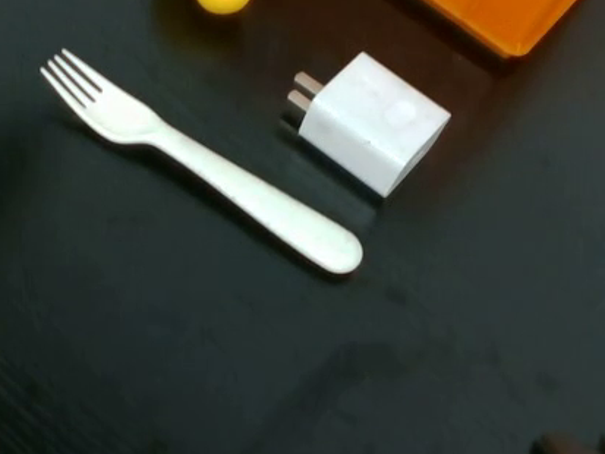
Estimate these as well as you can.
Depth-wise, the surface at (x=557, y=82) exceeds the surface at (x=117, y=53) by 8 cm.
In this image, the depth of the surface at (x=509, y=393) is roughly 38 cm.
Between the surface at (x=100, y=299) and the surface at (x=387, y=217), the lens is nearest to the surface at (x=100, y=299).
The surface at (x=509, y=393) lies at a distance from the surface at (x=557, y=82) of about 19 cm.
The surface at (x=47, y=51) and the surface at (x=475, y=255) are 22 cm apart.
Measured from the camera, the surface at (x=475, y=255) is 42 cm away.
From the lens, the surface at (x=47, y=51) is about 41 cm away.
